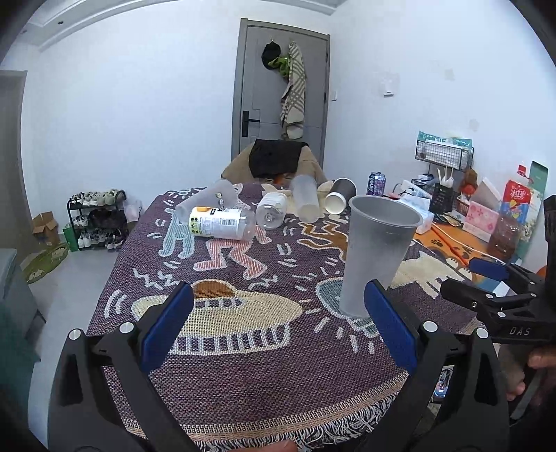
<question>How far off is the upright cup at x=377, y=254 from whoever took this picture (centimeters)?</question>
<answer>20.2 cm or so.</answer>
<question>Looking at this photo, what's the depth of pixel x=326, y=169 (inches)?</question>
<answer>About 79.7 in.</answer>
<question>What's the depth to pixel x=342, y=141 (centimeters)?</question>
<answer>Pixel x=342, y=141 sits about 169.9 cm away.</answer>
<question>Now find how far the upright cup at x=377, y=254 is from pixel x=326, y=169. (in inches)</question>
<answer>Straight line: 76.5 in.</answer>
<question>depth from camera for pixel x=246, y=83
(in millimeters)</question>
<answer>Approximately 1561 mm.</answer>
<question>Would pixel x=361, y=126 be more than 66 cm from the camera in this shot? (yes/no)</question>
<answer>Yes.</answer>
